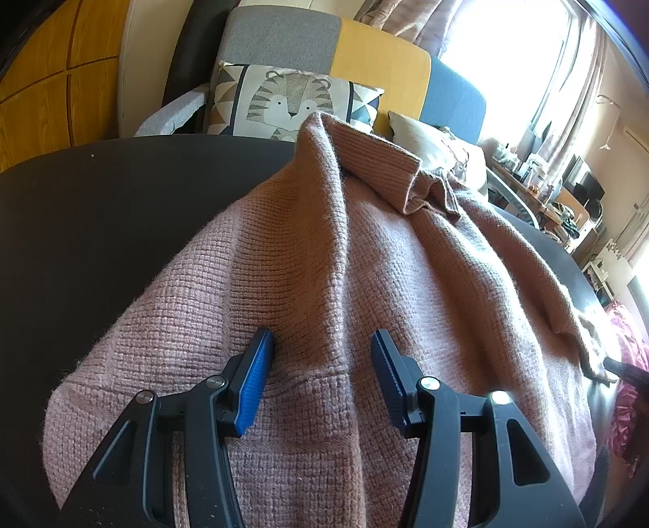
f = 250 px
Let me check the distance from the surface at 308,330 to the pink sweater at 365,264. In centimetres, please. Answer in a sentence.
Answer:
Going straight from the surface at 308,330 to the pink sweater at 365,264 covers 5.9 cm.
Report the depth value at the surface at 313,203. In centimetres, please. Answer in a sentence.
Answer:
The distance between the lens and the surface at 313,203 is 15.6 cm.
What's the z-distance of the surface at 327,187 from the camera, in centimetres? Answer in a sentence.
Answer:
The distance from the camera to the surface at 327,187 comes out to 15.6 cm.
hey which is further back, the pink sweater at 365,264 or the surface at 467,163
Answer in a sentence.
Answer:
For the pink sweater at 365,264 versus the surface at 467,163, the deeper object is the surface at 467,163.
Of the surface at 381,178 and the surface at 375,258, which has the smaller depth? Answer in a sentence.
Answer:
Looking at the surface at 381,178 and the surface at 375,258, the camera sits closer to the surface at 375,258.
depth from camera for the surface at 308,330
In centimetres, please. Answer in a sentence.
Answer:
In camera coordinates, the surface at 308,330 has a depth of 11.4 cm.
